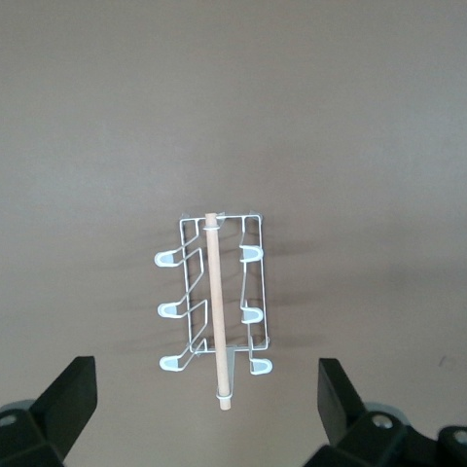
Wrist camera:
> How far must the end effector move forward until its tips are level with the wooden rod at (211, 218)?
0.295 m
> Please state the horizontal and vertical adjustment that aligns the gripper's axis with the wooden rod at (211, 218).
left 0.013 m, up 0.060 m
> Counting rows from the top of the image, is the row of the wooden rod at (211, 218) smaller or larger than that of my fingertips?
smaller
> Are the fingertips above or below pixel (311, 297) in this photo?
below
